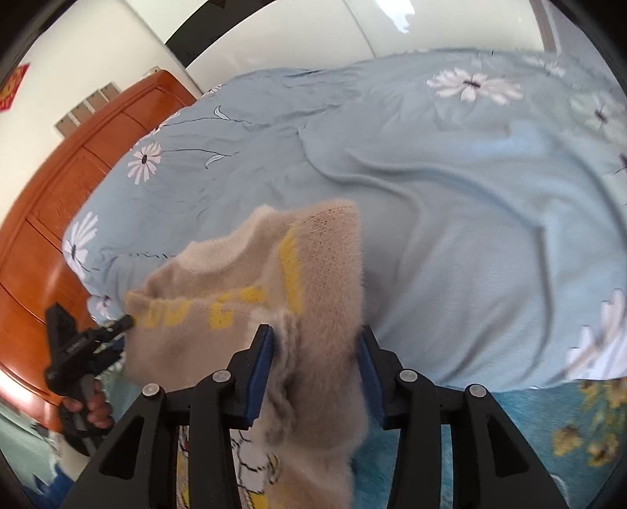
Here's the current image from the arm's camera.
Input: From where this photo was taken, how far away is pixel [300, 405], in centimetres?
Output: 11.1
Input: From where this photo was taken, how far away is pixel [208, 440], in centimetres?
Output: 4.8
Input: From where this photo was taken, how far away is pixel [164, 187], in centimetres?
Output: 57.4
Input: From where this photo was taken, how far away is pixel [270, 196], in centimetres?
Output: 33.1
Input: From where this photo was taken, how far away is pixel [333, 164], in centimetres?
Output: 28.7
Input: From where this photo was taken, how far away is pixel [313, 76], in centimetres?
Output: 77.8
